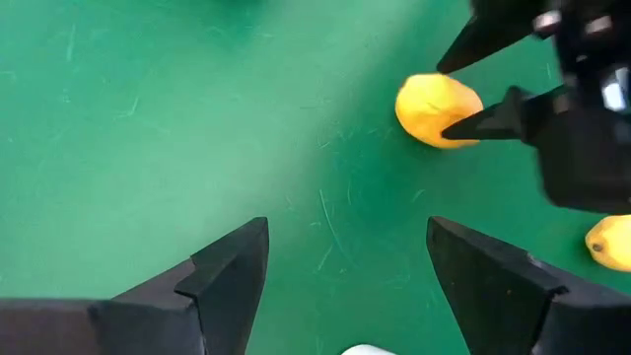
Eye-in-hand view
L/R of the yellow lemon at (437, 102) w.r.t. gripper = Right
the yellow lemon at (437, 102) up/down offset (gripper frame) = Up by 0.030 metres
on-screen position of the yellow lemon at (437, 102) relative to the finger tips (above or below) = Above
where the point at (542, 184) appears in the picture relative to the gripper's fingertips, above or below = Above
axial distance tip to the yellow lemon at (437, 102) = 0.139 metres
